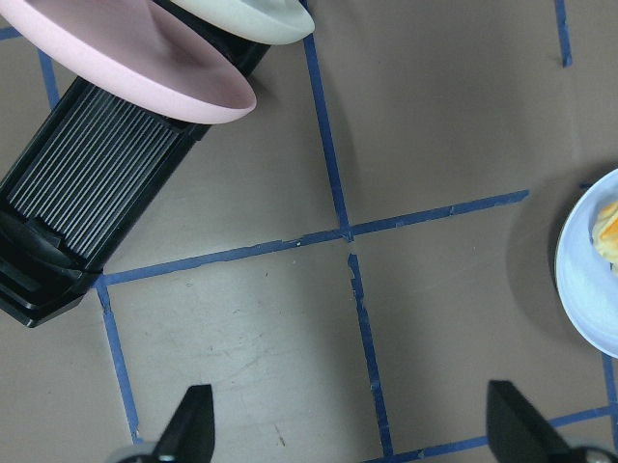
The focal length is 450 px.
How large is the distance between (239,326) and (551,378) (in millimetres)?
323

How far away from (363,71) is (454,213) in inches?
6.40

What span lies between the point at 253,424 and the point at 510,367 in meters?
0.27

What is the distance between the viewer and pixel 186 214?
42.5cm

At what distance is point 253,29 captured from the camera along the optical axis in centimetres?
26.1

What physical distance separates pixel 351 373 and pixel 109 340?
0.24m

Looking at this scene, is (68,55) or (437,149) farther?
(437,149)

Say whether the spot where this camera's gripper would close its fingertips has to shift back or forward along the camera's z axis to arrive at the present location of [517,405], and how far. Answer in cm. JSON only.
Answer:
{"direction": "back", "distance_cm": 3.3}

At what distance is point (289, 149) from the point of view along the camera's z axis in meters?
0.43

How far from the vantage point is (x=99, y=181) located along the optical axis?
0.41 m

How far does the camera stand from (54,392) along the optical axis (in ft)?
1.42

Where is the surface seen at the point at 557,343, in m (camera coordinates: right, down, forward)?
(0.252, 0.113, 0.457)

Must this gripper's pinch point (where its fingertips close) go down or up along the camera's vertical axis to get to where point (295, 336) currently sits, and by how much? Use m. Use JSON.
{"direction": "down", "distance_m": 0.044}

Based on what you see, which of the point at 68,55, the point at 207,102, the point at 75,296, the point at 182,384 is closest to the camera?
the point at 68,55

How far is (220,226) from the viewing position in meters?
0.43

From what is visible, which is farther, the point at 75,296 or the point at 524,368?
the point at 524,368

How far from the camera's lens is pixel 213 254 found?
0.43 metres

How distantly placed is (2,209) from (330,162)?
30.2cm

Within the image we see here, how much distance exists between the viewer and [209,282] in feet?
1.42

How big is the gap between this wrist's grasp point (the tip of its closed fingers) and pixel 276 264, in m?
0.28

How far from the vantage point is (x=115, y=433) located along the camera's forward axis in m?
0.44

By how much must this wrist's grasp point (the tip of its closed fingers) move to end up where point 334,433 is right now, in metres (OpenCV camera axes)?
(0.011, 0.145, 0.291)

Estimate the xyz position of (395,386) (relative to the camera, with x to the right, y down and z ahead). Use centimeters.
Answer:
(8.4, 15.4, 45.1)

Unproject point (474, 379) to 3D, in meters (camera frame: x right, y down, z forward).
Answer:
(0.166, 0.149, 0.455)

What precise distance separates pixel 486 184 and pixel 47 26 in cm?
37.7

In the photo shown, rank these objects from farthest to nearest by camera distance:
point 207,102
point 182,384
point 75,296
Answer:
1. point 182,384
2. point 75,296
3. point 207,102

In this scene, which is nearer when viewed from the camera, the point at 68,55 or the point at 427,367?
the point at 68,55
